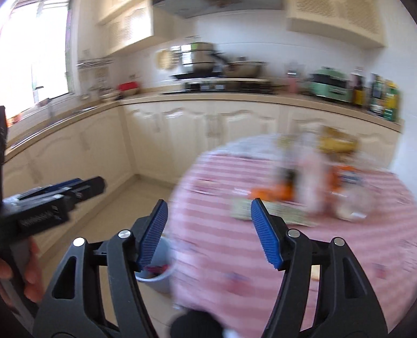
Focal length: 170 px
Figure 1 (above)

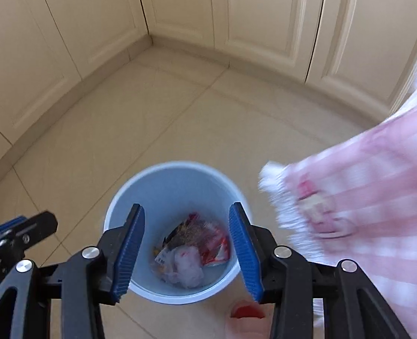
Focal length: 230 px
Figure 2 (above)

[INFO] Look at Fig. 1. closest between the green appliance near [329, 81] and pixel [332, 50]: the green appliance near [329, 81]
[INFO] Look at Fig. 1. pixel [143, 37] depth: 104.2 cm
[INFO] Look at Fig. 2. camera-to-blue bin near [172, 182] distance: 45.4 cm
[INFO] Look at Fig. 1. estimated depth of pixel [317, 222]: 19.4 cm
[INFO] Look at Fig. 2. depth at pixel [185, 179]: 45.0 cm
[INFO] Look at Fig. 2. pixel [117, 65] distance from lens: 98.6 cm
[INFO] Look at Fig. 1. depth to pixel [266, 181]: 29.1 cm
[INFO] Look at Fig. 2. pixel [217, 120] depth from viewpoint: 80.2 cm
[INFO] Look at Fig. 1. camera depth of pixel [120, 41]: 112.2 cm
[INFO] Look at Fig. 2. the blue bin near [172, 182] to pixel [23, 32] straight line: 75.7 cm
